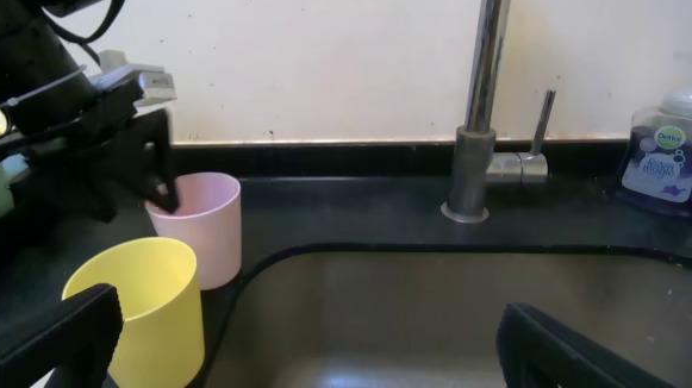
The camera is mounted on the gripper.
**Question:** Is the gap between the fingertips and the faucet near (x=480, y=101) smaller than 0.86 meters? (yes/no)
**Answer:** yes

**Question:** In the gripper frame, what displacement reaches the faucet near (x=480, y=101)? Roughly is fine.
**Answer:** 0.16 meters to the right, 0.04 meters down and 0.31 meters forward

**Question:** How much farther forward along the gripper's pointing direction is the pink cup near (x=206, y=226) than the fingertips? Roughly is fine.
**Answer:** 0.18 meters

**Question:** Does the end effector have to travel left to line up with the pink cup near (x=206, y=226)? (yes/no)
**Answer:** yes

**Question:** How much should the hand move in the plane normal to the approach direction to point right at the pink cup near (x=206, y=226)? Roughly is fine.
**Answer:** 0.08 meters to the left and 0.10 meters down

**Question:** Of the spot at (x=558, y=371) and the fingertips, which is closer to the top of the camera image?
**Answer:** the fingertips

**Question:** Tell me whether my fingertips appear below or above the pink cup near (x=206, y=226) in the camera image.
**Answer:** below

